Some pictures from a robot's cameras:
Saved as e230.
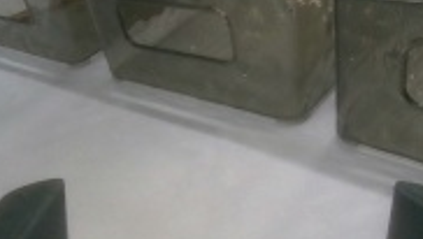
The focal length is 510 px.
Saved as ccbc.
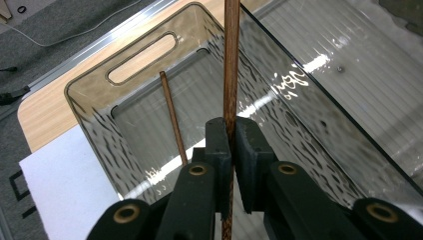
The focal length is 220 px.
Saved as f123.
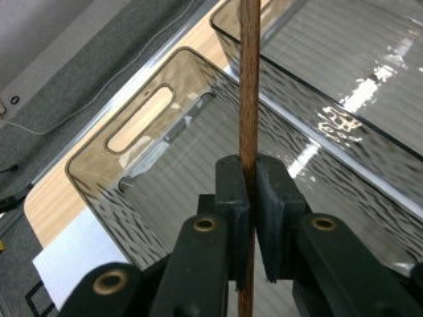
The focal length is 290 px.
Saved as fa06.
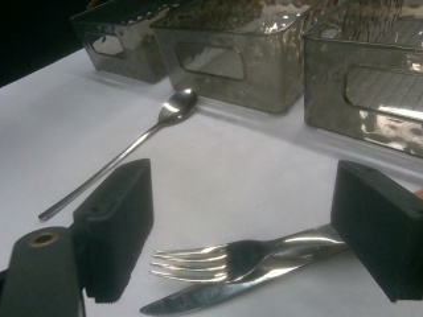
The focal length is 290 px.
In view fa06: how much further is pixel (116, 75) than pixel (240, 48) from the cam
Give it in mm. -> 175 millimetres.
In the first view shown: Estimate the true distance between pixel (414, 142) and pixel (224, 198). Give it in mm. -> 88 millimetres.
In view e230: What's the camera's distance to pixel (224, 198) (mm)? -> 237 millimetres.
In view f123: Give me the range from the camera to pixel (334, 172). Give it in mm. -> 212 millimetres.
